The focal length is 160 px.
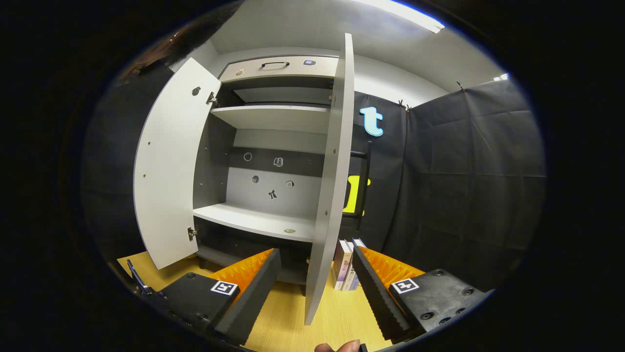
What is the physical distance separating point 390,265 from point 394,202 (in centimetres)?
108.1

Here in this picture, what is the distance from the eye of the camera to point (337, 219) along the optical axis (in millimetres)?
182

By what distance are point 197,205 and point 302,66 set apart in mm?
719

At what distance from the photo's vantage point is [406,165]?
99.3 cm

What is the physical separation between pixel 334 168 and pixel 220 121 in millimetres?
605

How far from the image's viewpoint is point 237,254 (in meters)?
0.537

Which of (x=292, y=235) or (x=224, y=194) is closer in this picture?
(x=292, y=235)

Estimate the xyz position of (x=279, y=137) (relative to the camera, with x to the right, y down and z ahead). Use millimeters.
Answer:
(-165, -232, 712)

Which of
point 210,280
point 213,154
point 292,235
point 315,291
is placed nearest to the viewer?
point 210,280

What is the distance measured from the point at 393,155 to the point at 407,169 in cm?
15.9

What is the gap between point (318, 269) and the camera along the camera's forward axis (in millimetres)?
197

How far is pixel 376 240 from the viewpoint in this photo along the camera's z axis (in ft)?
3.413

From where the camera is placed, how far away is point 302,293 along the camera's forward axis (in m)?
0.469

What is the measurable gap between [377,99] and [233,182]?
121.0 centimetres

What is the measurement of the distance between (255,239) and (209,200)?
326mm

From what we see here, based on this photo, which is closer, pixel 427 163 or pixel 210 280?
pixel 210 280

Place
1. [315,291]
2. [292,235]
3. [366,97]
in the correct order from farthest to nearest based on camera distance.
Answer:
[366,97] > [292,235] > [315,291]

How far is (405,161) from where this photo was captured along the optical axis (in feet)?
3.306

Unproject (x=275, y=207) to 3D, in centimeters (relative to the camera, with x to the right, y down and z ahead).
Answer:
(-18.1, 14.8, 72.4)

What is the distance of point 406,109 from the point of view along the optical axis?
998mm

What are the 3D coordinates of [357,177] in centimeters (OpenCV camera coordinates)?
(29.3, -1.5, 100.6)

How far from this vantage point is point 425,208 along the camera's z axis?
0.790m

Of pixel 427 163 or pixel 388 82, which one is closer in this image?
pixel 427 163
